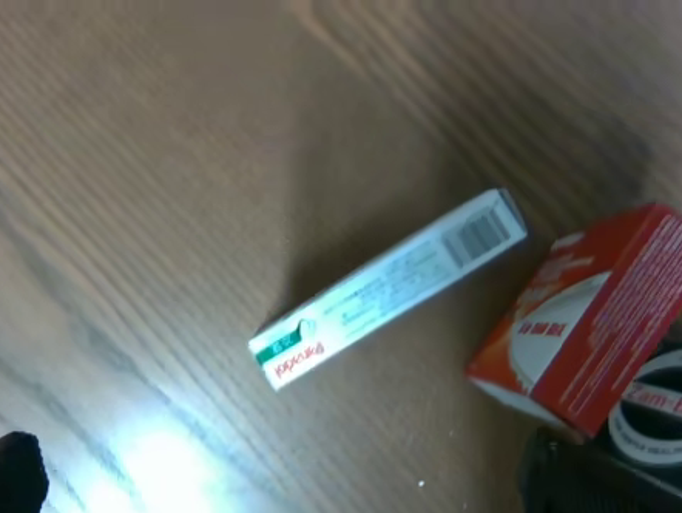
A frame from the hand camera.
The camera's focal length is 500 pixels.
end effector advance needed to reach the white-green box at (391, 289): 11.0 cm.
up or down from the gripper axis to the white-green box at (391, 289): Down.
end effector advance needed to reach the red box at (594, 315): 8.4 cm.
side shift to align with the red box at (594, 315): 11.7 cm right.
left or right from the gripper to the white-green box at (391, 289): Right.
